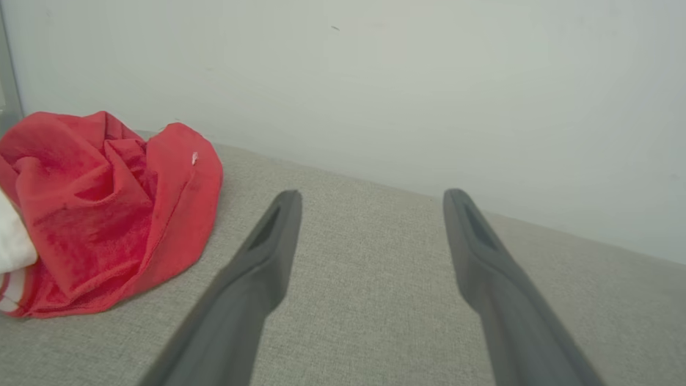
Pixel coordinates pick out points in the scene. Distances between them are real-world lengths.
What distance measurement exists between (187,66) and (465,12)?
48.8cm

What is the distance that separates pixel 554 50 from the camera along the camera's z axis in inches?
20.55

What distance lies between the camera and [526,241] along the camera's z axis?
1.393ft

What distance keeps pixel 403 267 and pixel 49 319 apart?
26.5cm

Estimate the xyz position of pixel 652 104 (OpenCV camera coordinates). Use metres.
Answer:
(0.517, -0.147, 0.527)

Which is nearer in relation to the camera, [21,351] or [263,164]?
[21,351]

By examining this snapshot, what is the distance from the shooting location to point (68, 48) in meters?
0.689

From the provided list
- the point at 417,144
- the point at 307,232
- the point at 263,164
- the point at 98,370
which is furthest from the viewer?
the point at 417,144

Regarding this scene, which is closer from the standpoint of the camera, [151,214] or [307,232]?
[151,214]

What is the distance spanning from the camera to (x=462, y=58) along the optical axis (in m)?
0.556

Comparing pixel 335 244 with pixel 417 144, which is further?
pixel 417 144

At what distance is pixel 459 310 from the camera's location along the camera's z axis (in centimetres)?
30.6

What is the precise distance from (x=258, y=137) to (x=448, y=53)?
0.380 meters

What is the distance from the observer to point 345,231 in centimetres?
37.7

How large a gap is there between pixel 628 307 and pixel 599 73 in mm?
382

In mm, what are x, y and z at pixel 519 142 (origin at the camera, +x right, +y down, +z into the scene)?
(315, -89, 604)

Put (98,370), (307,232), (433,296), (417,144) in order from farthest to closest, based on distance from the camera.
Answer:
(417,144)
(307,232)
(433,296)
(98,370)

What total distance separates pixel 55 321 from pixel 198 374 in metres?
0.257

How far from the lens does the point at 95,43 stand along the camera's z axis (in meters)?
0.674

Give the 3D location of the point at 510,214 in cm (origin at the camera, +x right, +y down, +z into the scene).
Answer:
(33.0, 4.3, 67.8)

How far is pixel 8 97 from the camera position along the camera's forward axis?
2.463 feet

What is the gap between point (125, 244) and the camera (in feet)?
0.941

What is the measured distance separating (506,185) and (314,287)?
1.596ft
